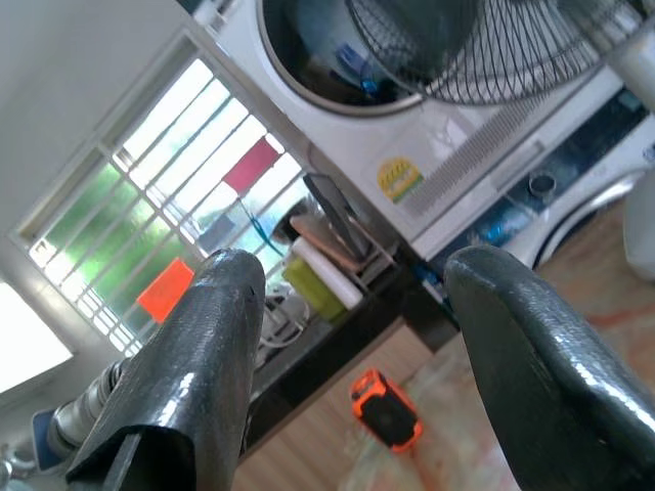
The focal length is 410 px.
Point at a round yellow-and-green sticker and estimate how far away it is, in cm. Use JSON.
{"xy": [399, 180], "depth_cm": 87.3}
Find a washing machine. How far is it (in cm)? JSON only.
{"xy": [430, 143], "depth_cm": 85.1}
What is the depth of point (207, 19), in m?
0.875
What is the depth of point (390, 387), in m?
0.554
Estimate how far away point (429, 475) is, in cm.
44.6
